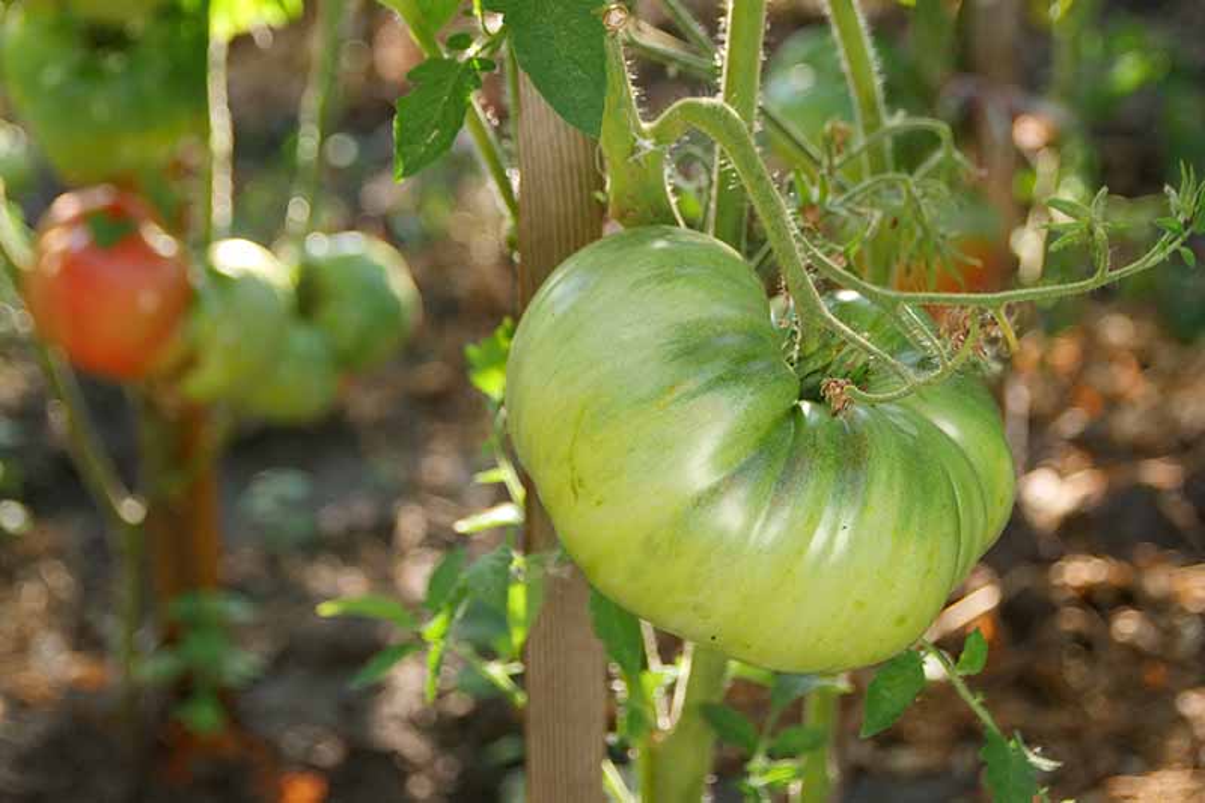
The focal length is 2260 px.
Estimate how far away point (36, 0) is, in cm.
92.3
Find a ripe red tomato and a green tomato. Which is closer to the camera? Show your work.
Ripe red tomato: at (107, 283), depth ~ 89.7 cm
Green tomato: at (746, 463), depth ~ 48.7 cm
Depths: 48.7 < 89.7
Answer: green tomato
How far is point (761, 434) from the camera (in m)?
0.492
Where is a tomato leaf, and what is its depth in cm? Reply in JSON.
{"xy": [433, 112], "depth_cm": 50.4}
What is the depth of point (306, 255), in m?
1.090
